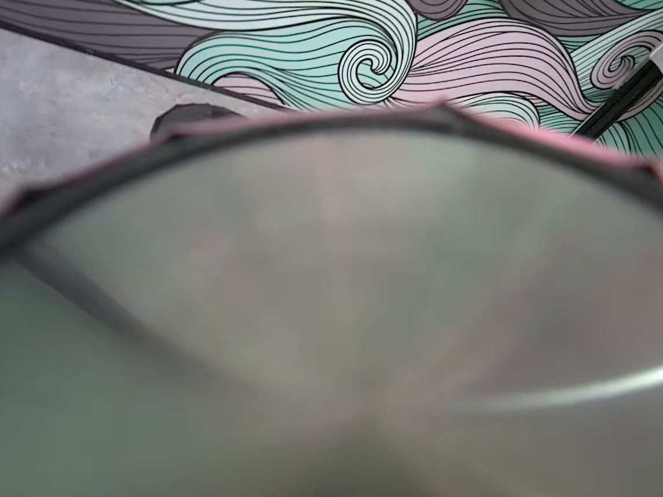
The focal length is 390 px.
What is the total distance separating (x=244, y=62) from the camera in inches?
23.72

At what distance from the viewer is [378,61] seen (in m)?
0.629

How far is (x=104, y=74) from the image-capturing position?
1.687 ft

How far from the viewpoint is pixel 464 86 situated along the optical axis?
68.5 centimetres

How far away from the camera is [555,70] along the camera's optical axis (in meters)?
0.679

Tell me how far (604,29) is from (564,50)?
0.211 feet

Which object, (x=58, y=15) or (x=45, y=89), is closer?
(x=45, y=89)

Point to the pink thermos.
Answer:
(356,400)

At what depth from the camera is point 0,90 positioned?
1.465 ft

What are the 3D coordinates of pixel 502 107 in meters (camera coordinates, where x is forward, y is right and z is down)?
(0.730, 0.328, -0.249)

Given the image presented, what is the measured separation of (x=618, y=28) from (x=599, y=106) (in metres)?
0.154

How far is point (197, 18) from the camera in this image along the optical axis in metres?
0.551

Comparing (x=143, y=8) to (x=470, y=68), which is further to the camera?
(x=470, y=68)

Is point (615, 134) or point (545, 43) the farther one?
point (615, 134)

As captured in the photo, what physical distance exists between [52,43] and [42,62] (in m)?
0.066

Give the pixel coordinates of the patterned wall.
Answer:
(356, 8)

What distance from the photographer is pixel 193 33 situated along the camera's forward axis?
56.4cm

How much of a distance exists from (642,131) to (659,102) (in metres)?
0.048

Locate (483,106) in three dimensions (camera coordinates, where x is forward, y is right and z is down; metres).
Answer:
(0.722, 0.288, -0.247)
